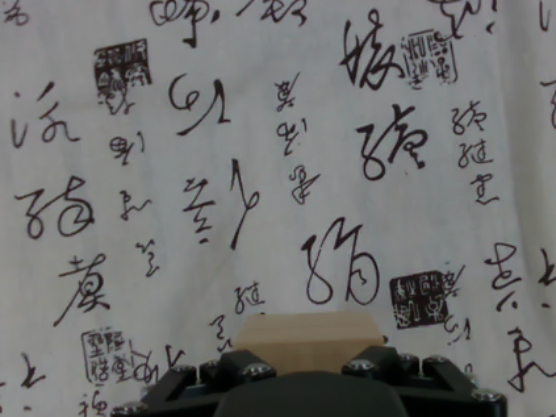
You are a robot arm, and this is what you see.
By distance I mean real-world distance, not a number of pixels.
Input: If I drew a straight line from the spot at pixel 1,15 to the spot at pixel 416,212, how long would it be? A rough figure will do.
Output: About 26cm, straight-line.
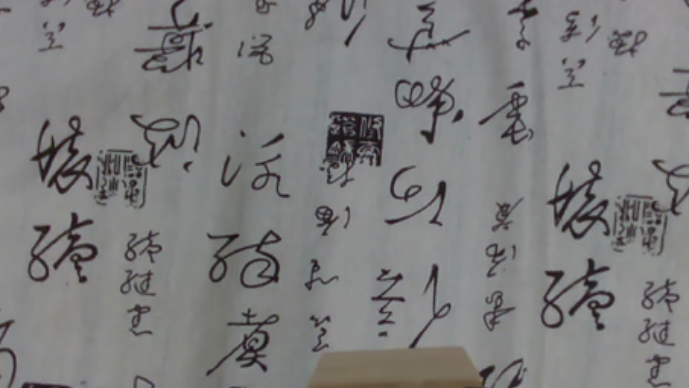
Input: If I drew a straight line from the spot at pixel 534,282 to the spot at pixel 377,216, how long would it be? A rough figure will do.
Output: About 9cm, straight-line.
